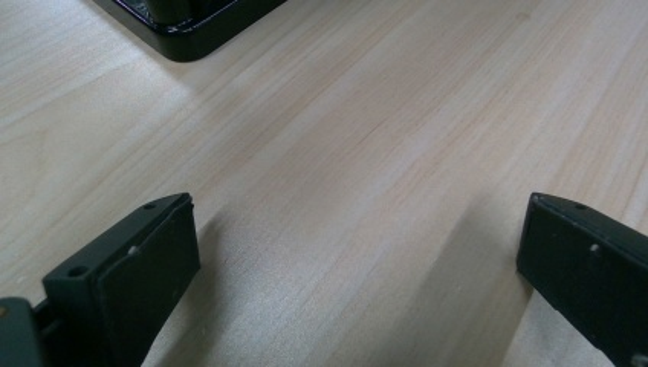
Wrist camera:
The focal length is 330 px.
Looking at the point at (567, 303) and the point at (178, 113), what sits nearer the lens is the point at (567, 303).
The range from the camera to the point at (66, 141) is 11.6 centimeters.
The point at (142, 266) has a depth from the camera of 6.3 centimeters.
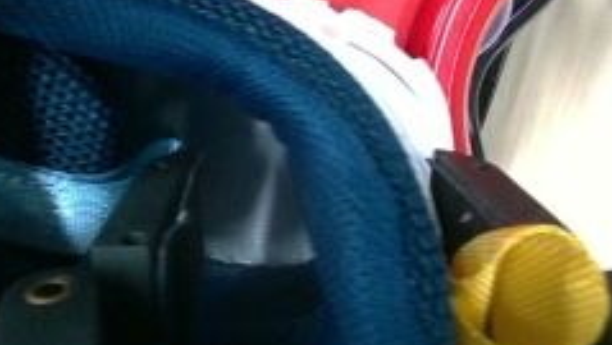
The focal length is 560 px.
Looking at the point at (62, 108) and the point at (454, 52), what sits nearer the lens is the point at (62, 108).
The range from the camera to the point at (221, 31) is 6.8 centimeters.
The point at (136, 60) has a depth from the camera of 7.1 centimeters.
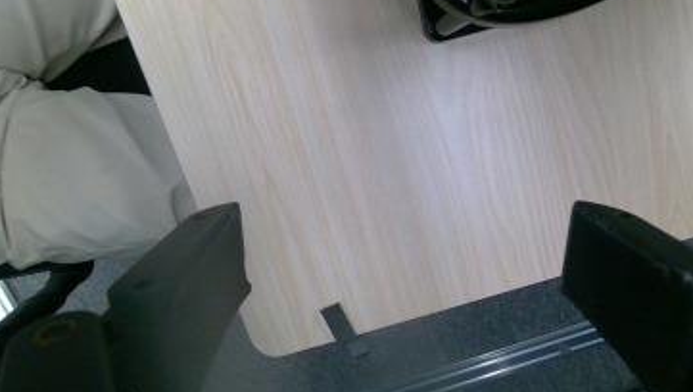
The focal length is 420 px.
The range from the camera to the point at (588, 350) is 113.3 centimeters.
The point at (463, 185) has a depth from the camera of 37.6 centimeters.
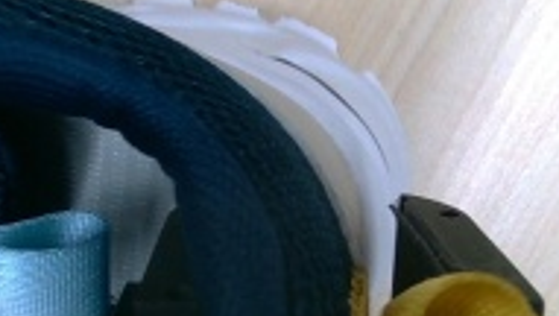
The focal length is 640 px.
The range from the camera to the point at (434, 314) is 7.9 centimeters.
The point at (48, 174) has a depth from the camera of 12.9 centimeters.
